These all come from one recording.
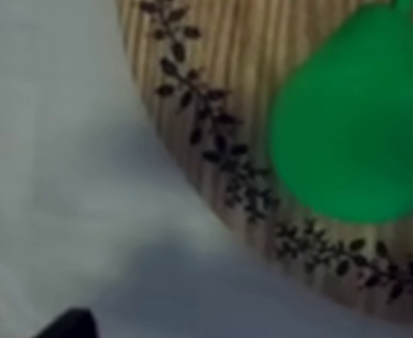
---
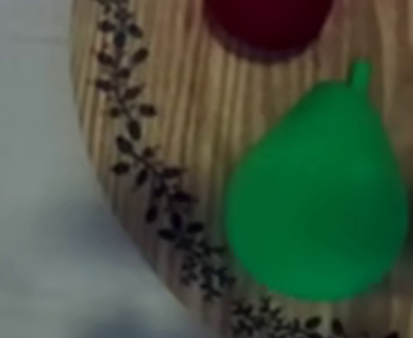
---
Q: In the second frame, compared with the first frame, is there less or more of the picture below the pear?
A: less
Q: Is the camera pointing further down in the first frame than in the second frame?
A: yes
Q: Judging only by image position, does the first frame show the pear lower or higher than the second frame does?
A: higher
